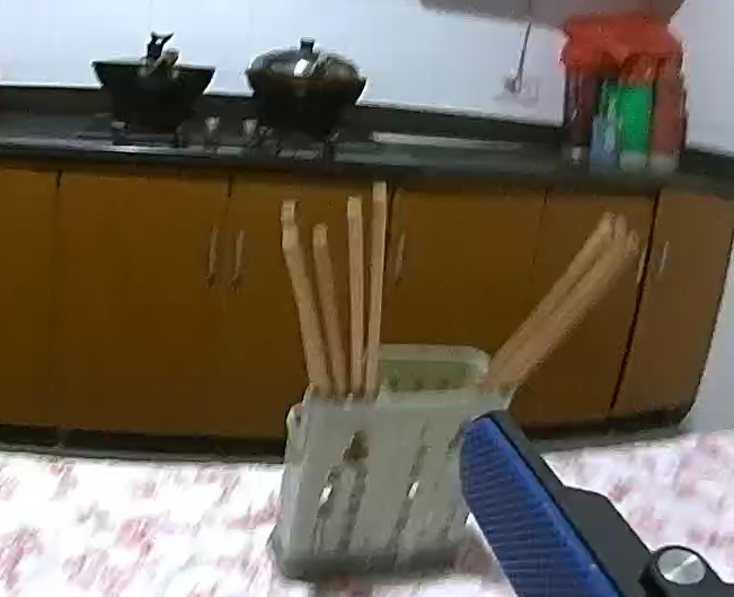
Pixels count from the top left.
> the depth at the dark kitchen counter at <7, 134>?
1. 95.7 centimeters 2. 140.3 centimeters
2
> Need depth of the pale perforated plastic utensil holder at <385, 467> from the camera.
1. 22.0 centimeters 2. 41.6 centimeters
2
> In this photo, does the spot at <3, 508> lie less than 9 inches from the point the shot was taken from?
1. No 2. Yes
1
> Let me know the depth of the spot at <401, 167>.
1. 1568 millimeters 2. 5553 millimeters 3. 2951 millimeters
1
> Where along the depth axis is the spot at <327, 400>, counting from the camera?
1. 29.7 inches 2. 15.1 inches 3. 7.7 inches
2
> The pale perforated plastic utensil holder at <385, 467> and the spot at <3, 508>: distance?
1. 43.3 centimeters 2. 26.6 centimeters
2
